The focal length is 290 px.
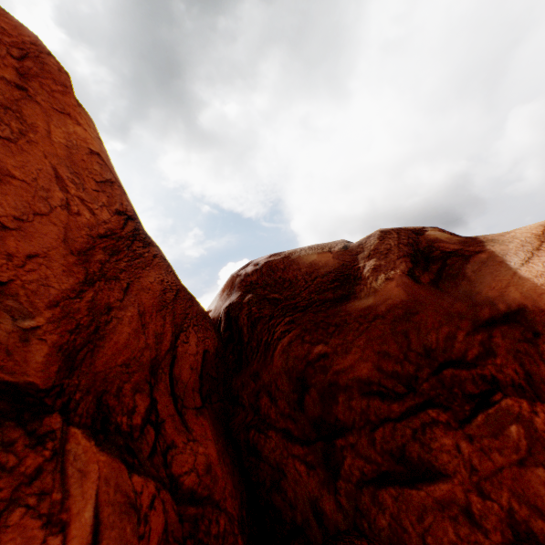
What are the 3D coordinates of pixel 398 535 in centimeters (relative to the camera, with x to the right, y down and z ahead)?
(292, 607, 681)

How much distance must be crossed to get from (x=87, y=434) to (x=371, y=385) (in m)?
6.71

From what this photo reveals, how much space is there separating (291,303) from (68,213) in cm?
794

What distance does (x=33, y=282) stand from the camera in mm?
6003

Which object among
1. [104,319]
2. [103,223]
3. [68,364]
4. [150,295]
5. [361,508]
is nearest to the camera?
[68,364]

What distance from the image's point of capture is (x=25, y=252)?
620 cm

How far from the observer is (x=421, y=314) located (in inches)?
340

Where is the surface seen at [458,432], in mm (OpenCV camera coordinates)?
(4292, 3669, 6687)

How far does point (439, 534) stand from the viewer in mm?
6437

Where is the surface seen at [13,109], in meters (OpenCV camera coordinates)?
(-6.32, -3.99, 7.21)

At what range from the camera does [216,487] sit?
740 centimetres

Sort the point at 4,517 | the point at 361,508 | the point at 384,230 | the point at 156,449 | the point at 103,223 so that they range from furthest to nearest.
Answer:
the point at 384,230 → the point at 103,223 → the point at 361,508 → the point at 156,449 → the point at 4,517

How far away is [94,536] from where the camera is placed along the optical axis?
13.4ft

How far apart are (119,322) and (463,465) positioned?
8.57 metres

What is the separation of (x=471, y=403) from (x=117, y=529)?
735cm

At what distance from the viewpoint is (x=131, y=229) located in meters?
9.44

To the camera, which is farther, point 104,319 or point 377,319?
point 377,319

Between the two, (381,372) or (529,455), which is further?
(381,372)

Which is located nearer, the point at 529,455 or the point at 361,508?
the point at 529,455

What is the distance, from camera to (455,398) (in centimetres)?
696

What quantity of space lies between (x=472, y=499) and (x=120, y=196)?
1201cm

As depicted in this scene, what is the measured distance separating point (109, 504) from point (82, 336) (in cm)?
309

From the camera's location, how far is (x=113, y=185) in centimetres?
917
